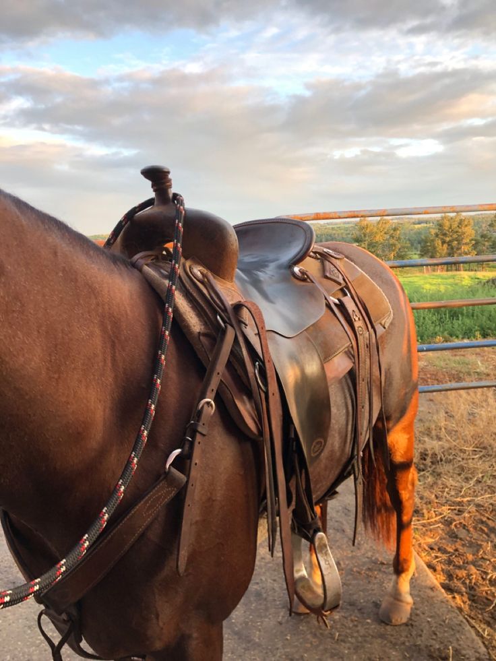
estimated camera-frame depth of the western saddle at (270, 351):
137 cm
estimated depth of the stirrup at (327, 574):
152 cm
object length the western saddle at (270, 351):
88 cm
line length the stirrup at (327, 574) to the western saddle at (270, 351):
49 cm
